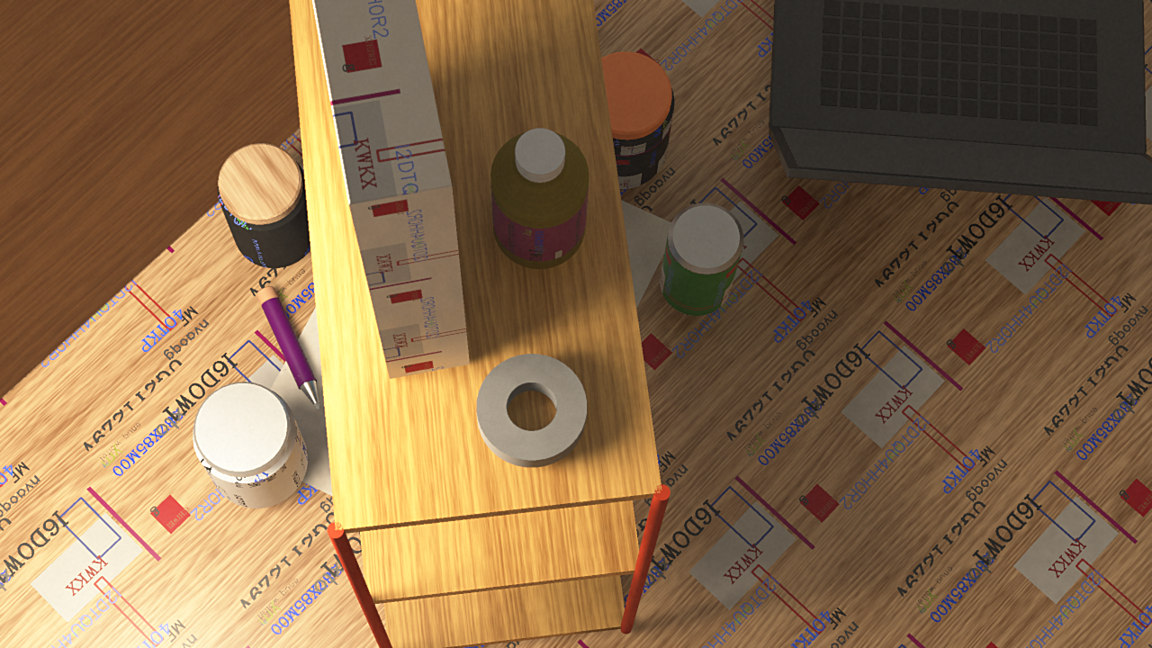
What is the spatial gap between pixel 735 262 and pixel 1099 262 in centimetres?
37.2

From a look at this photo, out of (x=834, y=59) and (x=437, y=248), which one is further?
(x=834, y=59)

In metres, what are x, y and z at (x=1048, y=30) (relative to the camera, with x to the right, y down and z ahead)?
(0.454, -0.282, 1.919)

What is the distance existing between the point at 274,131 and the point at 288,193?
1.03m

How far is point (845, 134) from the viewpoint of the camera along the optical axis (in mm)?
1860

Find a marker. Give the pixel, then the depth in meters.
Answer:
(289, 343), 1.798 meters

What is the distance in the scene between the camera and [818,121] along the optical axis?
6.184ft

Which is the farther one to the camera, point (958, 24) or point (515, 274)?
point (958, 24)

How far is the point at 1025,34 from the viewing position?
1917mm

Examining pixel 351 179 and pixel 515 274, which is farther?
pixel 515 274

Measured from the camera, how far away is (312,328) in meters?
1.82

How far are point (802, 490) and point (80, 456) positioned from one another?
2.113 feet

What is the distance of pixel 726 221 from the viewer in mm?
1733

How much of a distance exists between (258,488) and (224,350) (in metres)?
0.17

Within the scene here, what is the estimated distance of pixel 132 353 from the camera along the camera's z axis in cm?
181.1

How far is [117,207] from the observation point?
2703mm

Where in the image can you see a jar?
(638, 115)

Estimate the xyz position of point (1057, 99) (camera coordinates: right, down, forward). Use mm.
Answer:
(456, -213, 1896)

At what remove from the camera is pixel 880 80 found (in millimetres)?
1899
